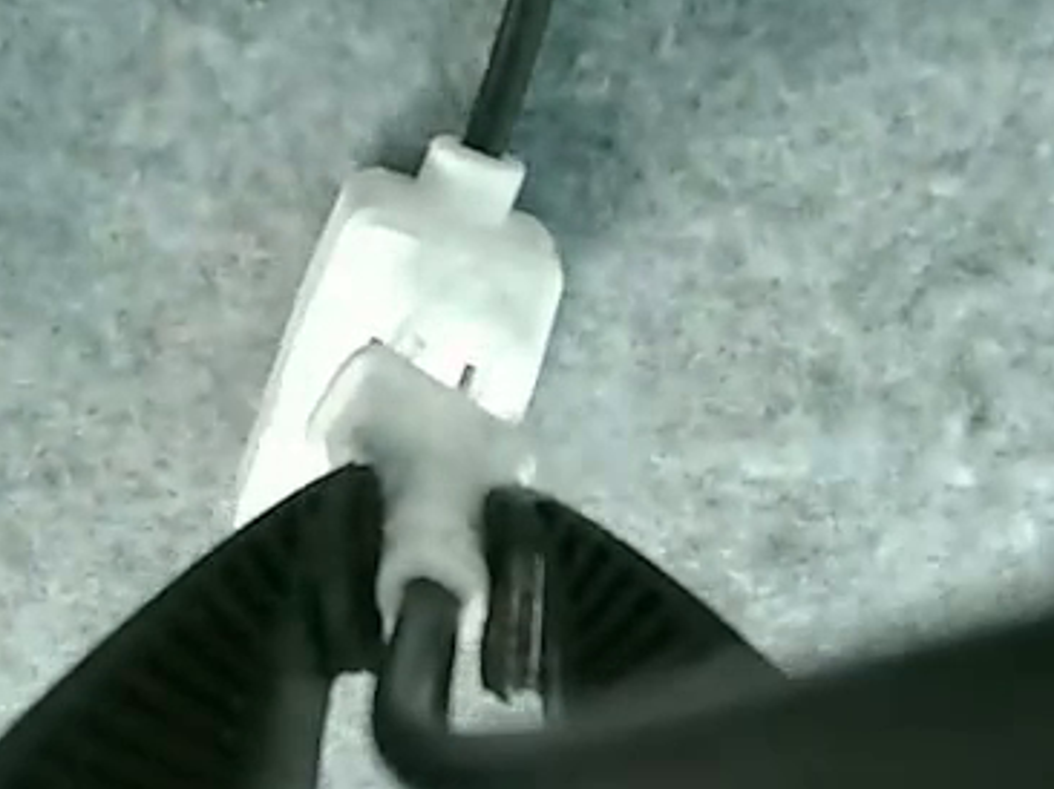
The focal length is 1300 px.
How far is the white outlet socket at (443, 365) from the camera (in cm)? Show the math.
Physical size ~ 2.8 cm
Opposite edges: (293, 314), (530, 395)
Apparent size = sqrt((530 - 293)**2 + (395 - 314)**2) = 250 px
Distance = focal length * physical size / apparent size = 1300 * 2.8 / 250 = 14.6 cm
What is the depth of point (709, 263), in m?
0.17
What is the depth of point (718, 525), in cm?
18.6
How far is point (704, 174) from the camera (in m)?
0.17
